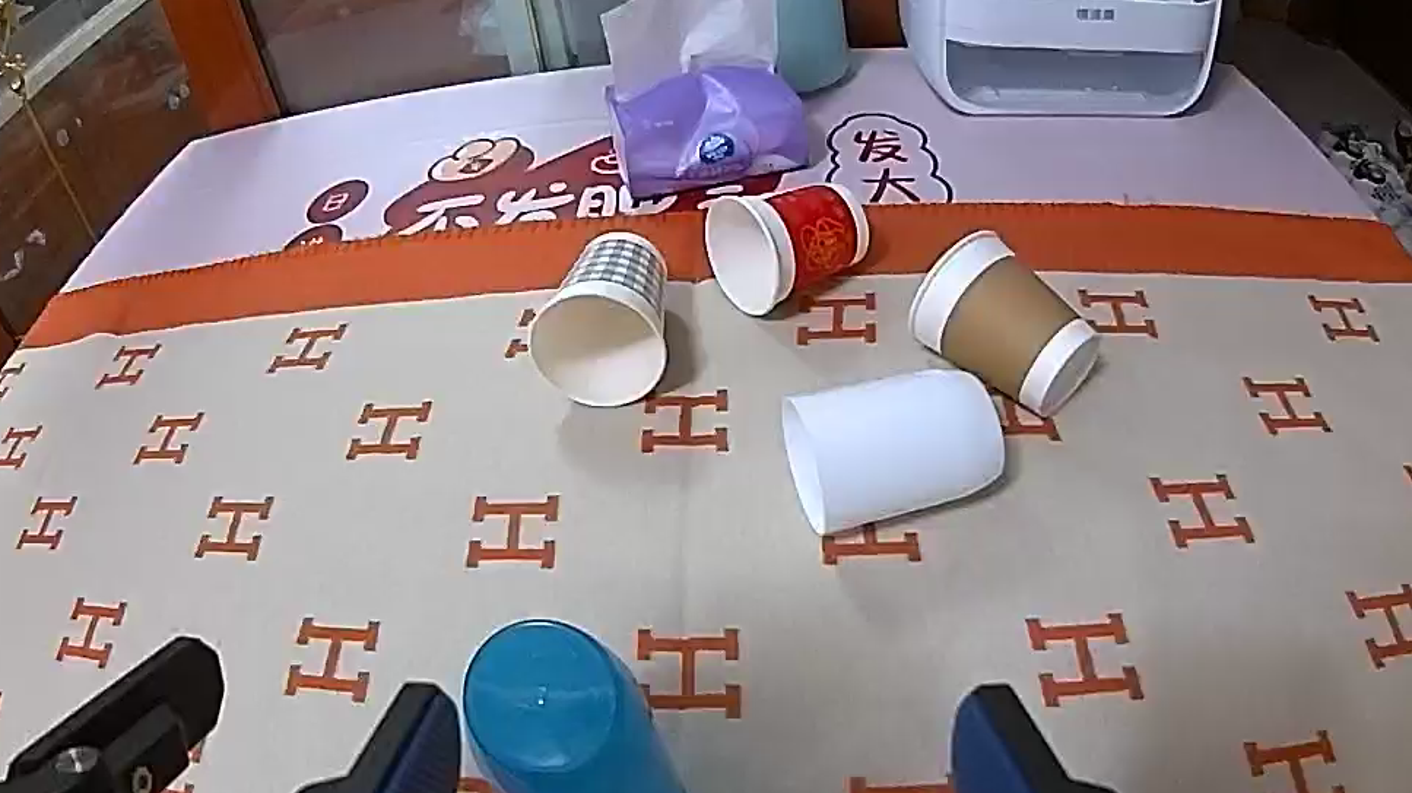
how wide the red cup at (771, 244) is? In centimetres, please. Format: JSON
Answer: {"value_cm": 5.8}
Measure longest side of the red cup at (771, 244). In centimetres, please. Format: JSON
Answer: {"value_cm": 9.7}
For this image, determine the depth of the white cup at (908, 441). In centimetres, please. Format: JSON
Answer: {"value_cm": 38.9}
